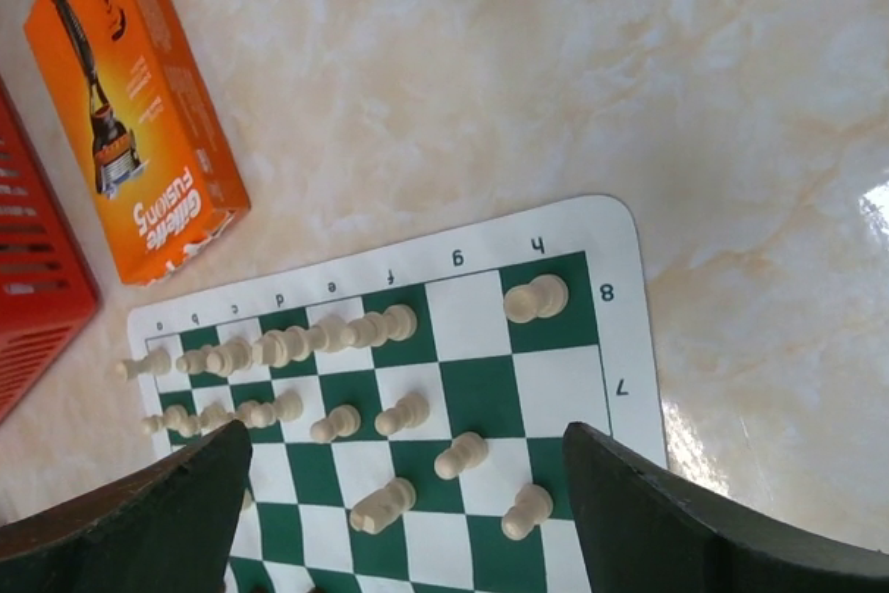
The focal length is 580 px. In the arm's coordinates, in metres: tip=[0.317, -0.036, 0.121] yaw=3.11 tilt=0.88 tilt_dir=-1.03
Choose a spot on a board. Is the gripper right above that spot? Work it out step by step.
Board: at (511, 382)
Where the gripper would land: (548, 371)
Error right in the image ≈ -0.016 m
Error up in the image ≈ -0.007 m
Image right, in the arm's axes = (cos(yaw), sin(yaw)) = (cos(3.11), sin(3.11)) = (-1.000, 0.032)
Image up, in the arm's axes = (-sin(yaw), cos(yaw)) = (-0.032, -1.000)
Move = error right × image right + error up × image up = -0.016 × (-1.000, 0.032) + (-0.007) × (-0.032, -1.000) = (0.016, 0.006) m
Target = tip + move = (0.317, -0.036) + (0.016, 0.006) = (0.333, -0.030) m
Length of the move = √(0.016² + 0.006²) = 0.017 m
Lined up (within 0.02 m)? 0.017 < 0.02, so yes
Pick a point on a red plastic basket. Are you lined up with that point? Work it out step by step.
Red plastic basket: at (25, 297)
Where the gripper would land: (548, 371)
Error right in the image ≈ -0.318 m
Error up in the image ≈ 0.019 m
Image right, in the arm's axes = (cos(yaw), sin(yaw)) = (cos(3.11), sin(3.11)) = (-1.000, 0.032)
Image up, in the arm's axes = (-sin(yaw), cos(yaw)) = (-0.032, -1.000)
Move = error right × image right + error up × image up = -0.318 × (-1.000, 0.032) + 0.019 × (-0.032, -1.000) = (0.317, -0.029) m
Target = tip + move = (0.317, -0.036) + (0.317, -0.029) = (0.634, -0.065) m
Length of the move = √(0.317² + (-0.029)²) = 0.318 m
Lined up (within 0.02 m)? 0.318 ≥ 0.02, so no
